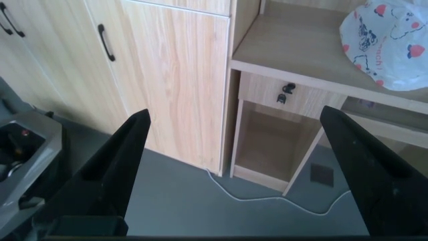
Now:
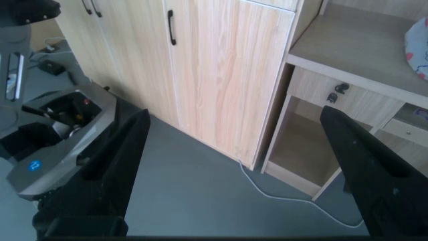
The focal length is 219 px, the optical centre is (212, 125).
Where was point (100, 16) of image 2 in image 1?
[23, 35]
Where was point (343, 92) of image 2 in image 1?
[290, 92]
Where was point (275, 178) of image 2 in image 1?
[244, 180]
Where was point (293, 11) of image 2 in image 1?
[228, 15]
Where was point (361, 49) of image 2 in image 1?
[302, 46]
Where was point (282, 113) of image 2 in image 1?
[238, 118]
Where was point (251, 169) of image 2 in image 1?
[220, 176]
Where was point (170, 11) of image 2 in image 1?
[101, 26]
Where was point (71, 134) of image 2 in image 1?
[10, 173]
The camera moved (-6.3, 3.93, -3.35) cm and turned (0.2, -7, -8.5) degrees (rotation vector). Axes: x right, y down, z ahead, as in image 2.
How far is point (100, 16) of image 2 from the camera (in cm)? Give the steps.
Same point in image 1: (23, 35)
Lens distortion: small
Without the rotation = (23, 35) rotated by (-0.2, 7, 8.5) degrees = (79, 21)
Disparity in x = 79 − 100 = -21 px
Pixels from centre = 79 − 212 = -133 px
Depth = (focal length × move right − pixels from centre × move ahead) / disparity = (219 × (-6.3) − (-133) × (-3.35)) / (-21) = (-1379.7 − 445.55) / (-21) = -1825.25 / (-21) = 86.9 cm
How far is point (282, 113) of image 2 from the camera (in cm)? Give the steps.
Same point in image 1: (238, 118)
Lens distortion: small
Without the rotation = (238, 118) rotated by (-0.2, 7, 8.5) degrees = (266, 125)
Disparity in x = 266 − 282 = -16 px
Pixels from centre = 266 − 212 = 54 px
Depth = (focal length × move right − pixels from centre × move ahead) / disparity = (219 × (-6.3) − 54 × (-3.35)) / (-16) = (-1379.7 − (-180.9)) / (-16) = -1198.8 / (-16) = 74.9 cm
